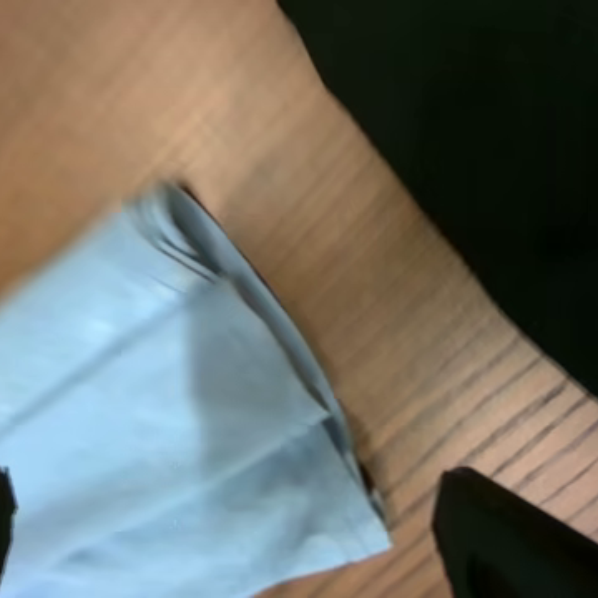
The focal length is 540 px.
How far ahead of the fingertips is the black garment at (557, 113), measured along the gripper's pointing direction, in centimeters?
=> approximately 8.8 cm
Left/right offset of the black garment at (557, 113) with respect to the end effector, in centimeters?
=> right: 9.4 cm
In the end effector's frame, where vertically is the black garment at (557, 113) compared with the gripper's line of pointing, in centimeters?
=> up: 5.6 cm
